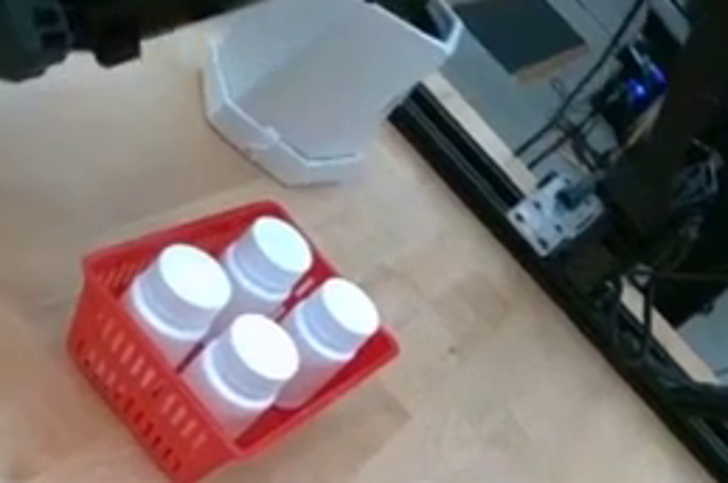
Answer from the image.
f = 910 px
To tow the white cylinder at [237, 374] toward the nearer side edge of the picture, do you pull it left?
yes
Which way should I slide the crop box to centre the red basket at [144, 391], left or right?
left
